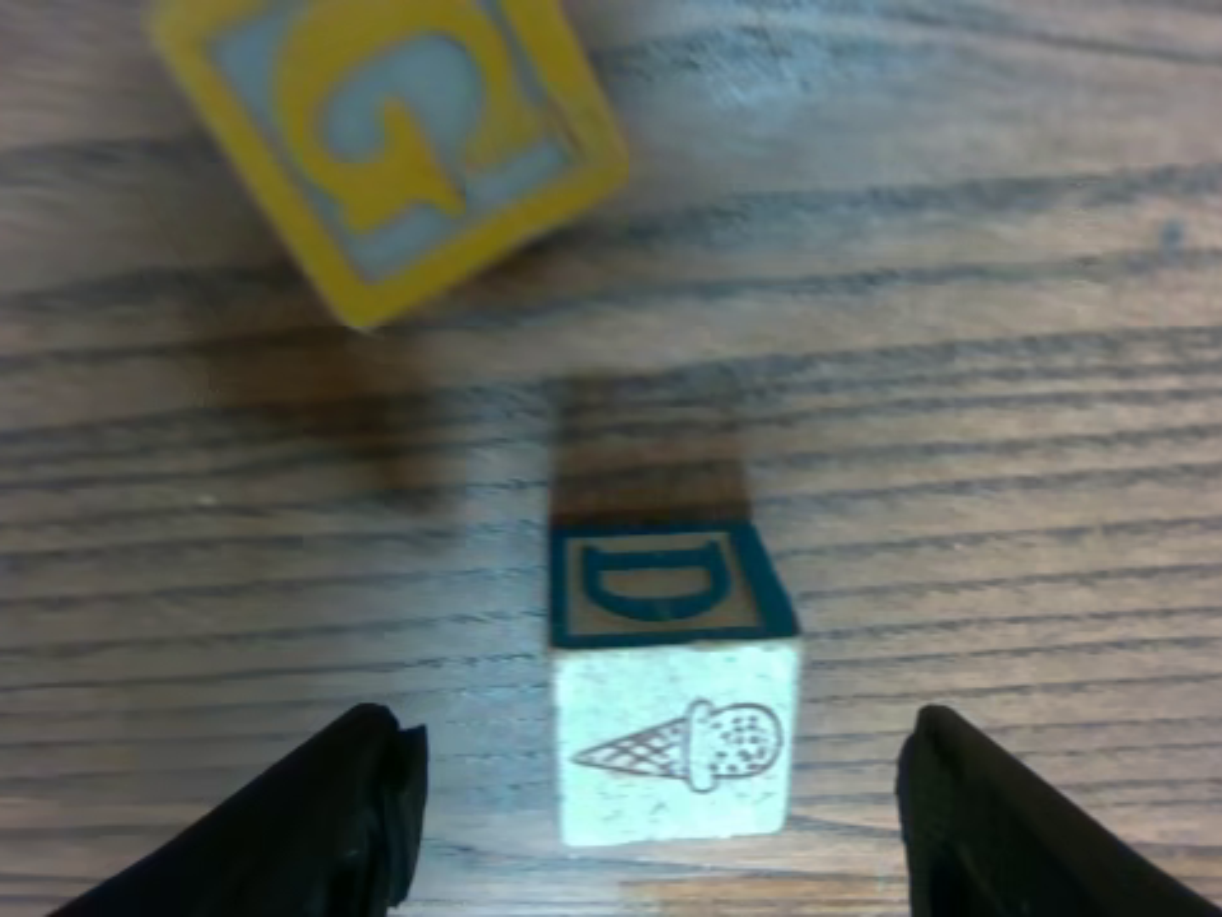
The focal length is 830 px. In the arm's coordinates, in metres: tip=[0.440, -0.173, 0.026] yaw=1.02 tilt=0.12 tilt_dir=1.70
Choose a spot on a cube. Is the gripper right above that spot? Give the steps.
Cube: at (670, 610)
Spot straight below the gripper: (622, 745)
Gap right in the picture ~ 0.006 m
Gap up in the picture ~ 0.014 m
Picture right, in the arm's axes = (cos(yaw), sin(yaw)) = (cos(1.02), sin(1.02)) = (0.523, 0.852)
Picture up, in the arm's axes = (-sin(yaw), cos(yaw)) = (-0.852, 0.523)
Move = gap right * picture right + gap up * picture up = 0.006 * (0.523, 0.852) + 0.014 * (-0.852, 0.523) = (-0.009, 0.012) m
Goal = tip + move = (0.440, -0.173) + (-0.009, 0.012) = (0.431, -0.161) m
Length of the move = sqrt((-0.009)**2 + 0.012**2) = 0.015 m
Lined up (within 0.02 m)? 0.015 < 0.02, so yes
